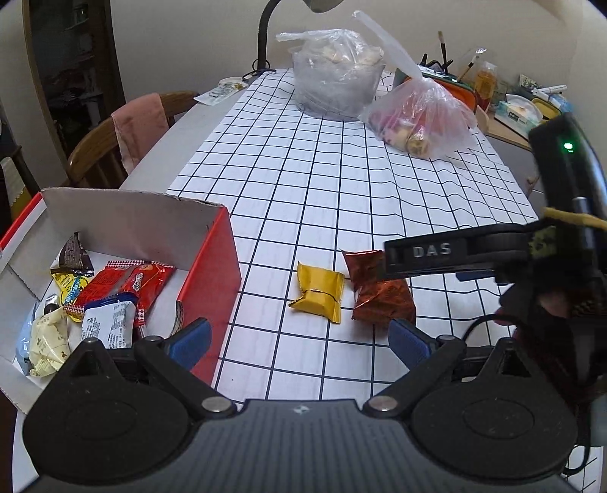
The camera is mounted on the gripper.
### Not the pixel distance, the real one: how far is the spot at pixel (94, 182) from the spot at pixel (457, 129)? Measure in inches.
I get 32.2 in.

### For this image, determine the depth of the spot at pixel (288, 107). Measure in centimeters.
I'd say 62.1 cm.

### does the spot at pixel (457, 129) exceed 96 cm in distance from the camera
no

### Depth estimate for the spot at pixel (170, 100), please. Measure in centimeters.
The spot at pixel (170, 100) sits about 65.0 cm away.

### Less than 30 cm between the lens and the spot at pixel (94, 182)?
no

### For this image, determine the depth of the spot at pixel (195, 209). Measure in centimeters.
It's about 23.1 cm away.

